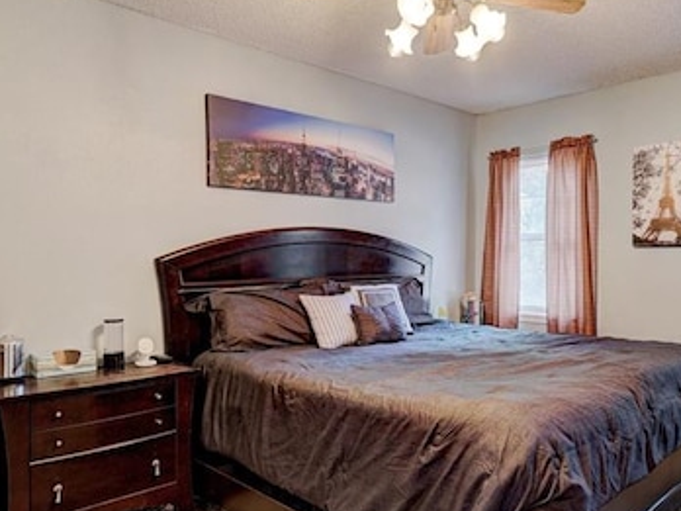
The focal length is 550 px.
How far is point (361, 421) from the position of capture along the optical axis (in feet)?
6.75

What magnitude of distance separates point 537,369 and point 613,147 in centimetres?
249

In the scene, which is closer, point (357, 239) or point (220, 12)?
point (220, 12)

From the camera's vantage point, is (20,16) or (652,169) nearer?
(20,16)

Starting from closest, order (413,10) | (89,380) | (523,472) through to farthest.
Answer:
(523,472)
(413,10)
(89,380)

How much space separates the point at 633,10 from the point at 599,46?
0.50 m

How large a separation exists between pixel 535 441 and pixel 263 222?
2645mm

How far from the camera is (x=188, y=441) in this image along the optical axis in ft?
9.48

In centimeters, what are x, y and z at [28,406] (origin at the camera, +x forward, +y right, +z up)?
(249, -124, -62)

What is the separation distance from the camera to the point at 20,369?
2787mm

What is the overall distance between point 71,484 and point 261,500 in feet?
2.62

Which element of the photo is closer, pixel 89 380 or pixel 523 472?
pixel 523 472

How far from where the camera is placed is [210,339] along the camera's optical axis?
3431 millimetres

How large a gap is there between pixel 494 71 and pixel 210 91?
197 cm

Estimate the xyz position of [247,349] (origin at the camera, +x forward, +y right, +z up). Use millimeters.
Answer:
(3169, -484, -524)

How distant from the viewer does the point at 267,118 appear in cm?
384

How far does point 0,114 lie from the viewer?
2957 millimetres

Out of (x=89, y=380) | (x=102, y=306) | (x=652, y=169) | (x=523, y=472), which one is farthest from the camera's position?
(x=652, y=169)

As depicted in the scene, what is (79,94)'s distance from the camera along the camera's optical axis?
3.17 metres

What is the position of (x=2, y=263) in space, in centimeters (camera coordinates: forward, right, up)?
(294, -156, -4)

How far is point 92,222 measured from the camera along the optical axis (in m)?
3.20

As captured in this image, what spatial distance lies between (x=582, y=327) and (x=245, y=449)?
112 inches

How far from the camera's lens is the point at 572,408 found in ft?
5.83
